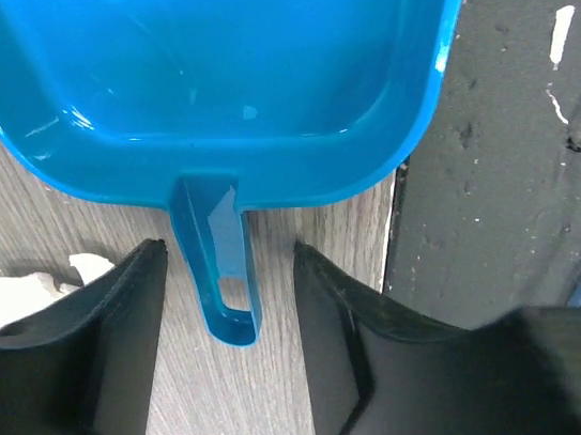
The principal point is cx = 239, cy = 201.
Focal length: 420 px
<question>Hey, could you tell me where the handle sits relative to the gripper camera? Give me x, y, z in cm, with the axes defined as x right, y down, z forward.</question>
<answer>[-0.9, 1.0, 13.2]</answer>
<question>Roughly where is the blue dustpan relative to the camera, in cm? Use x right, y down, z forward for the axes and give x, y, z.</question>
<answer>[-0.9, -3.3, 11.8]</answer>
